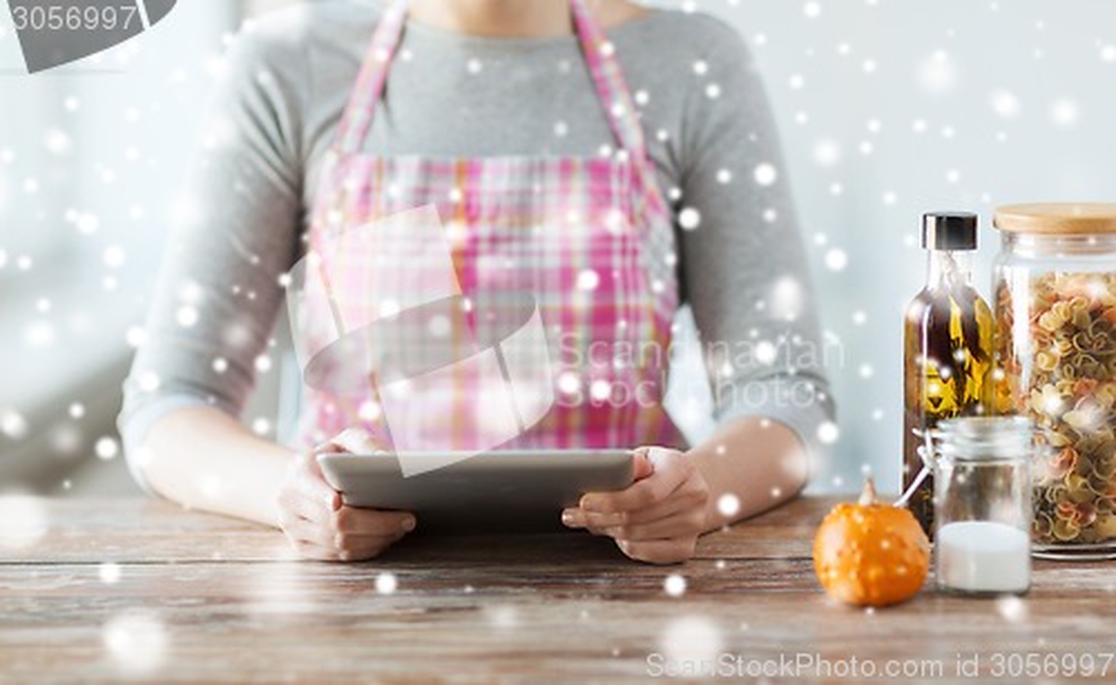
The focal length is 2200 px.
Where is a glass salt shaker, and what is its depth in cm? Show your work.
Position in the image: (983, 505)
Opposite edges: (983, 594), (985, 418)
Apparent size = sqrt((985 - 983)^2 + (594 - 418)^2) = 176 px
Actual size ≈ 12.2 cm
Depth = focal length * actual size / apparent size = 2200 * 12.2 / 176 = 152.5 cm
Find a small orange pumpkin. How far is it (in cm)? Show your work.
Position in the image: (871, 552)
Opposite edges: (818, 529), (925, 576)
Apparent size = sqrt((925 - 818)^2 + (576 - 529)^2) = 117 px
Actual size ≈ 7.8 cm
Depth = focal length * actual size / apparent size = 2200 * 7.8 / 117 = 146.7 cm
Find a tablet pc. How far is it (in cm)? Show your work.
Position in the image: (480, 487)
Opposite edges: (333, 487), (630, 483)
Apparent size = sqrt((630 - 333)^2 + (487 - 483)^2) = 297 px
Actual size ≈ 20.8 cm
Depth = focal length * actual size / apparent size = 2200 * 20.8 / 297 = 154.1 cm
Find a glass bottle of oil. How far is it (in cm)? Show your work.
Position in the image: (945, 346)
Opposite edges: (927, 534), (958, 213)
Apparent size = sqrt((958 - 927)^2 + (534 - 213)^2) = 322 px
Actual size ≈ 23.7 cm
Depth = focal length * actual size / apparent size = 2200 * 23.7 / 322 = 161.9 cm
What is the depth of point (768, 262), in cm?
201.4
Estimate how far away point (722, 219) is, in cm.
203.8
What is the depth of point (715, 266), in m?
2.039
